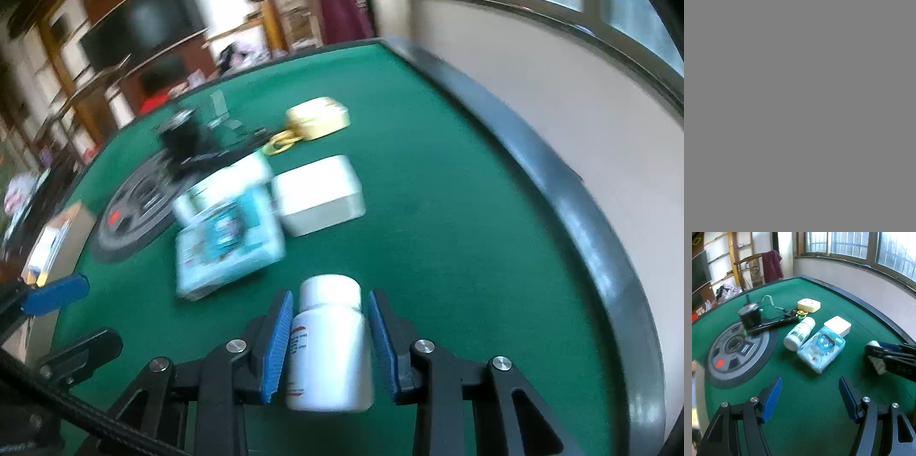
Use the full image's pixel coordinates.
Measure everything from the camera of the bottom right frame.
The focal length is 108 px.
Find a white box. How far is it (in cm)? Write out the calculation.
Pixel: (838, 324)
Edge pixels: (829, 319), (849, 332)
Apparent size = √((849 - 829)² + (332 - 319)²) = 24 px
Actual size ≈ 5.2 cm
Distance = focal length × actual size / apparent size = 108 × 5.2 / 24 = 23.4 cm
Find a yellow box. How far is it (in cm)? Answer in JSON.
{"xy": [809, 305], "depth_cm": 28.4}
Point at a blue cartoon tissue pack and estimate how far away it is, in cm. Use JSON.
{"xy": [822, 348], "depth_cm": 18.3}
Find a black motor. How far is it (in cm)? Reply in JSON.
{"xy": [750, 317], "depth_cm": 22.0}
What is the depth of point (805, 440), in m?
0.114
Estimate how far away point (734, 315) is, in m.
0.308
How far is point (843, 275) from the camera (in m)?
0.957
